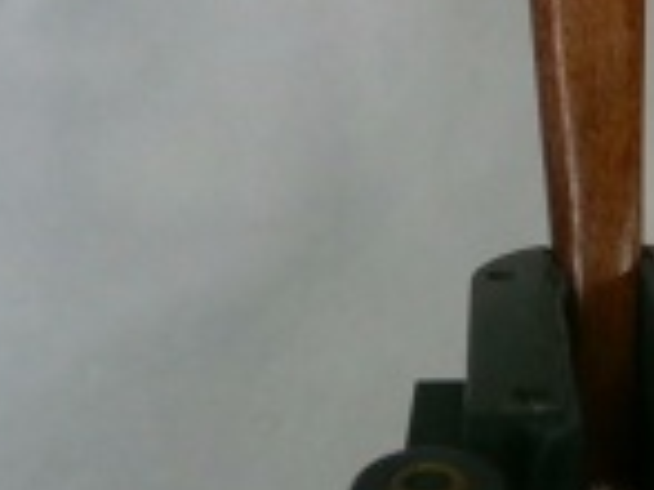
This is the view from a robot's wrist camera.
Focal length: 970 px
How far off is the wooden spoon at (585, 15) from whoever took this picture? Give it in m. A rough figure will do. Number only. 0.09
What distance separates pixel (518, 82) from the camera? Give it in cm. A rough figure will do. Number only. 14
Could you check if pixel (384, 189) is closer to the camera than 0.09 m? nope
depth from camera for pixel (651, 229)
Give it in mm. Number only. 139
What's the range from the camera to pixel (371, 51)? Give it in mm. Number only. 147
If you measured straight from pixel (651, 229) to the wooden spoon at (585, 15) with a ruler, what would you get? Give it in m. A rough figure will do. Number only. 0.06
